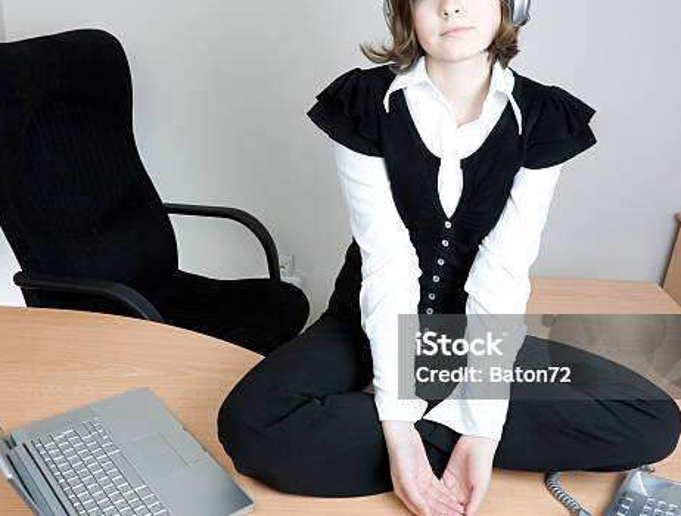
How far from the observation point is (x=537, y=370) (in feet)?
3.93

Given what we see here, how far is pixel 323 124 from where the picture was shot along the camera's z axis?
133 cm

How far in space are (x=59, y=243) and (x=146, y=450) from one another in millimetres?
773

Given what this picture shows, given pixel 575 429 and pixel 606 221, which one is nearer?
pixel 575 429

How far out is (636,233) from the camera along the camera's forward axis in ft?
7.43

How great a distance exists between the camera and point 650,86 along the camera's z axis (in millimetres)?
2091

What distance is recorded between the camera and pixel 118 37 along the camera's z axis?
6.86 ft

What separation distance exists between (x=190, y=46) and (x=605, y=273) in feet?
4.37

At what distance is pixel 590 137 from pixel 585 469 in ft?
1.77

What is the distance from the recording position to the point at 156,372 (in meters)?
1.23

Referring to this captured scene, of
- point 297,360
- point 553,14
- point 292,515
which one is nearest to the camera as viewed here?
point 292,515

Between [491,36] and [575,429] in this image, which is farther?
[491,36]

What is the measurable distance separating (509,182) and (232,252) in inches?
48.7

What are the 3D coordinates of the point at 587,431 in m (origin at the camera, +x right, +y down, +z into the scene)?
(0.32, 0.22, 1.03)

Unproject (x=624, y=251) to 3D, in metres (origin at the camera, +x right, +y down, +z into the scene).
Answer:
(0.81, -0.02, 2.28)

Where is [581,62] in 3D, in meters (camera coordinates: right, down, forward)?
(0.63, -0.51, 2.07)

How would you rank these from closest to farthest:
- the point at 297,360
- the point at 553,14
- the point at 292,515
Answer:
the point at 292,515, the point at 297,360, the point at 553,14

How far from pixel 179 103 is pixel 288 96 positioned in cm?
30

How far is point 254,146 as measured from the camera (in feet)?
7.24

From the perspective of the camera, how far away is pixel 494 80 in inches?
50.4

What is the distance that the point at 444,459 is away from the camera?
1.08 metres

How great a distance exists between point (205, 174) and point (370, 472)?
4.58 ft

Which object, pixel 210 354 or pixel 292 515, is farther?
pixel 210 354
